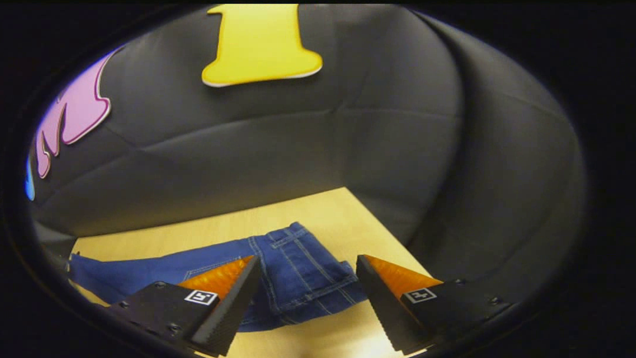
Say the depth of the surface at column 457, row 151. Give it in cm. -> 34.6 centimeters
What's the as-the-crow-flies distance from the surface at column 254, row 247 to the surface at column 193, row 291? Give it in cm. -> 17.0 centimeters
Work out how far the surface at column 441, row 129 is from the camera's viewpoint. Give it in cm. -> 33.4 centimeters
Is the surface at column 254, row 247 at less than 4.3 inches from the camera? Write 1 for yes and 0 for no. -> 0
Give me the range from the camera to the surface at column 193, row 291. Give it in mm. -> 65 millimeters
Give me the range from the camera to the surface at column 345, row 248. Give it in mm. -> 253 millimeters
